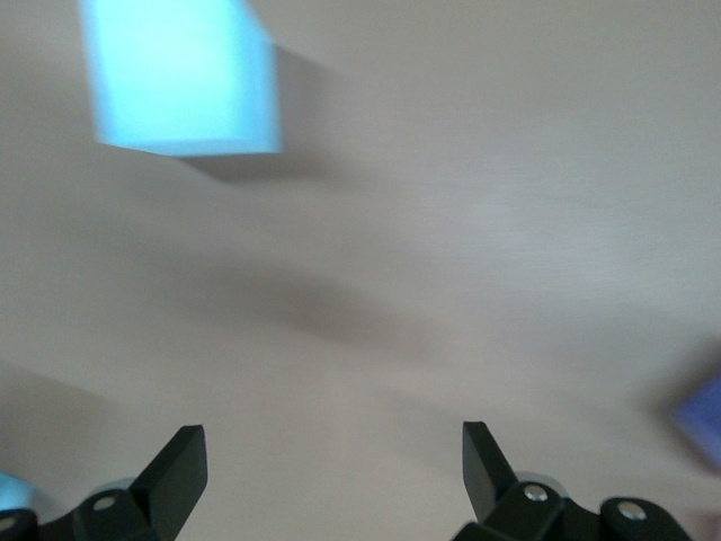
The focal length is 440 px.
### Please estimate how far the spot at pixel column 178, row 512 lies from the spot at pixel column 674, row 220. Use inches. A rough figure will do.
10 in.

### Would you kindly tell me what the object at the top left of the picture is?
A light blue cube

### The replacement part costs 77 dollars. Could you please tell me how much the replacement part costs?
The replacement part costs 77 dollars.

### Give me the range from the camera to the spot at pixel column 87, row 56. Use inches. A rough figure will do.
9 in.

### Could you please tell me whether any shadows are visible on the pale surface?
Yes, there are.

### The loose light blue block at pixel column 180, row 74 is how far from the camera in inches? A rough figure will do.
7 in.

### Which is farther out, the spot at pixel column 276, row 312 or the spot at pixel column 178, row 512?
The spot at pixel column 276, row 312.

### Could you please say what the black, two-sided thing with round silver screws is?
A gripper's fingers

